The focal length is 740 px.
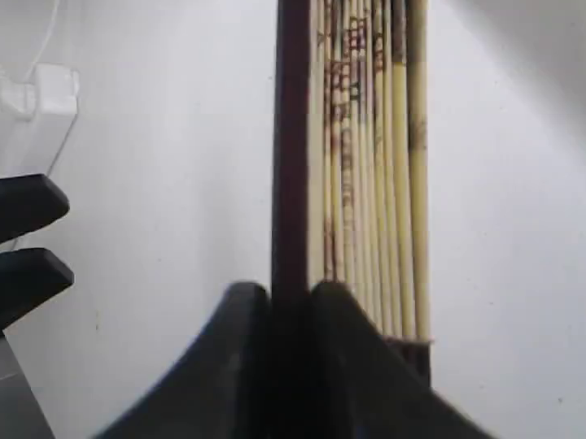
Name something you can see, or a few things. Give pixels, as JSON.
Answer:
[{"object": "dark outer stick", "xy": [290, 108]}]

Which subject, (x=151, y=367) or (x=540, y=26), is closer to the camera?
(x=540, y=26)

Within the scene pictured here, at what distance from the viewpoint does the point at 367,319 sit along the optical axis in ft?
0.335

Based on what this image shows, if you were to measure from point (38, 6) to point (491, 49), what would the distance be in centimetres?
63.7

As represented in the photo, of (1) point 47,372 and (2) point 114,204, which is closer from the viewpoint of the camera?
(2) point 114,204

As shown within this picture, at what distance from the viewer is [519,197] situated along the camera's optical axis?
251 mm

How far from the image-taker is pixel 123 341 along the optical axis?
562mm

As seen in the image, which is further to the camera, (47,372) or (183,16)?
(47,372)

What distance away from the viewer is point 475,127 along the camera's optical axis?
269 millimetres

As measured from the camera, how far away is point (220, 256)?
43.6 centimetres

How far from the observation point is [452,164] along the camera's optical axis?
0.914 ft

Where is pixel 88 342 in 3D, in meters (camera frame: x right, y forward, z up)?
(-0.171, 0.628, -0.102)

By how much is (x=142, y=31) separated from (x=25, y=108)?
17.0 cm

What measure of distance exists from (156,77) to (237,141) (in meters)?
0.127

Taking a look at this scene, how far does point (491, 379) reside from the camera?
26.6 cm

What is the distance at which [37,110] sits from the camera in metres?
0.641

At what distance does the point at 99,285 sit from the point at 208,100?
0.229 metres

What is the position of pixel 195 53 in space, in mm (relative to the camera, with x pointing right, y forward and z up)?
(-62, 463, 106)
